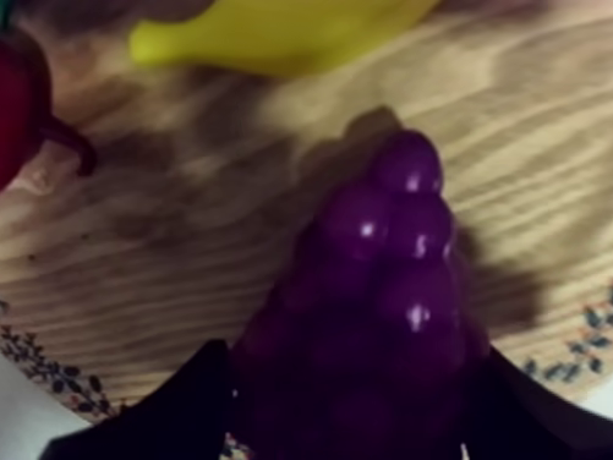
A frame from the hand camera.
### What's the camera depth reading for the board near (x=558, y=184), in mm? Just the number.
137

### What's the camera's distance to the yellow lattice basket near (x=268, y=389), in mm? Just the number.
yellow lattice basket not found

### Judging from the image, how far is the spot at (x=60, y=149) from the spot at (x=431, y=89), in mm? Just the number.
120

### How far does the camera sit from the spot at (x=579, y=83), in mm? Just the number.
124

